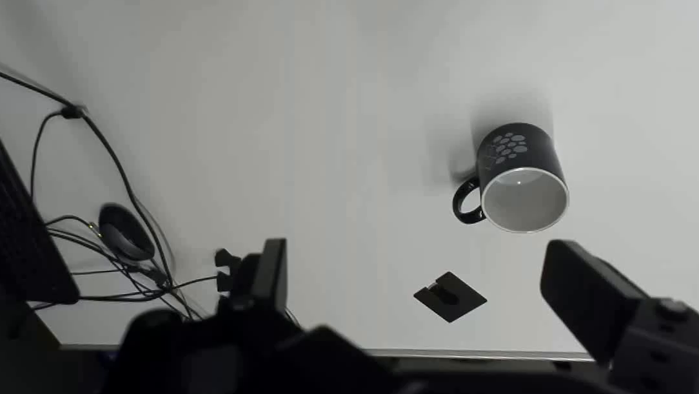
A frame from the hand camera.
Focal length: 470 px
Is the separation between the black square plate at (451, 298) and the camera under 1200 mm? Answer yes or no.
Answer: yes
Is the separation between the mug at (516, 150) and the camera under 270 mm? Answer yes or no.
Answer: no
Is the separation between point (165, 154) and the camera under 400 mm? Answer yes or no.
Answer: no
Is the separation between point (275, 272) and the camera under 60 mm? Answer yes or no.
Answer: no
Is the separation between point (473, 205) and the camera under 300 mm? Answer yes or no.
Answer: no
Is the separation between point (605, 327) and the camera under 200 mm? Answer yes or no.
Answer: yes
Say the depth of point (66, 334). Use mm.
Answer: Point (66, 334) is at a depth of 1076 mm.
